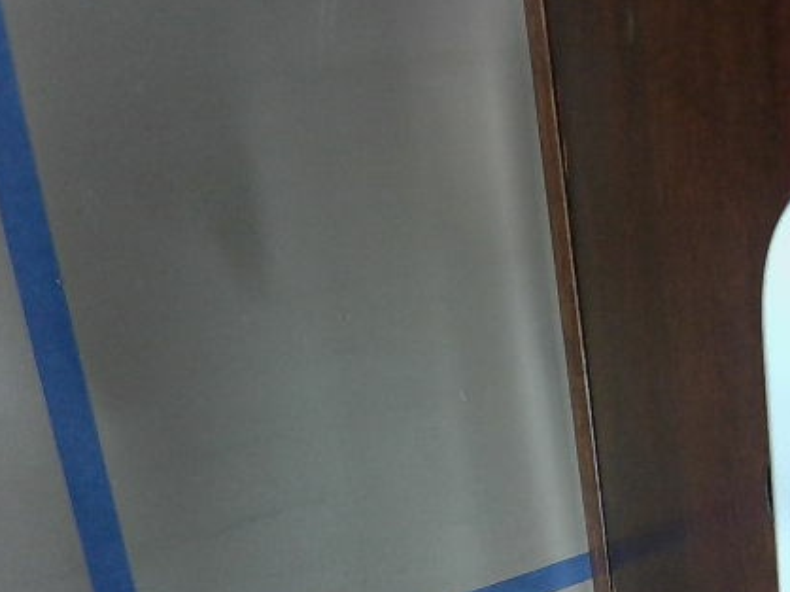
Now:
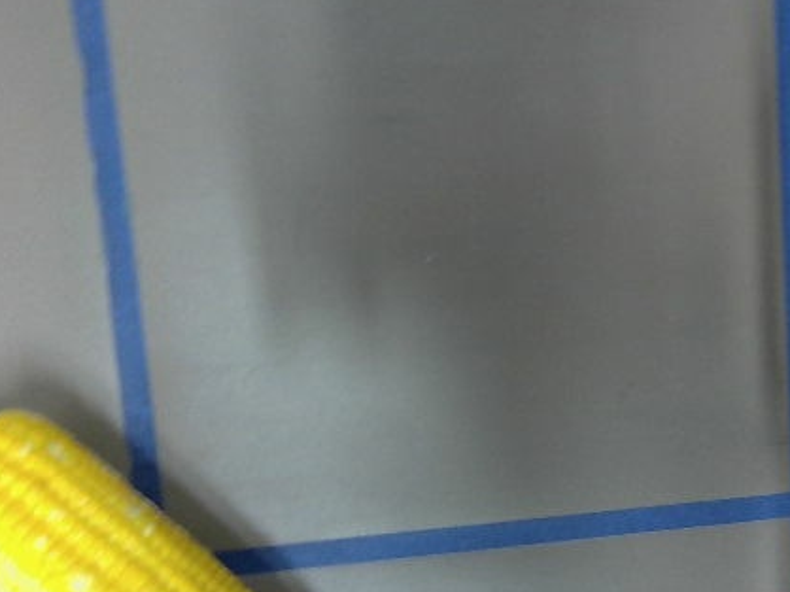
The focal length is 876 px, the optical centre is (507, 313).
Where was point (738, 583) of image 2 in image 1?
out of view
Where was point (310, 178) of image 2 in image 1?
out of view
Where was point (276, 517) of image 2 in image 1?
out of view
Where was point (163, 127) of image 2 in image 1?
out of view
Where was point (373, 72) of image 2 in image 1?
out of view
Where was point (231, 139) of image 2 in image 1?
out of view
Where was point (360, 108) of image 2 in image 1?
out of view
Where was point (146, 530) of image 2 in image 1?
out of view
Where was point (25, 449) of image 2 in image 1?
out of view
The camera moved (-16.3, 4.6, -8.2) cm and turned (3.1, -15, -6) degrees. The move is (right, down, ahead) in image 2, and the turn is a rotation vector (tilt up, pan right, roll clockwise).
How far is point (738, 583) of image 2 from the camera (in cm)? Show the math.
In image 1: out of view, so can't triangulate
Depth by eye ≈ 34.1 cm
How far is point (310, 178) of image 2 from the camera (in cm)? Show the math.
In image 1: out of view, so can't triangulate
Depth by eye ≈ 30.0 cm
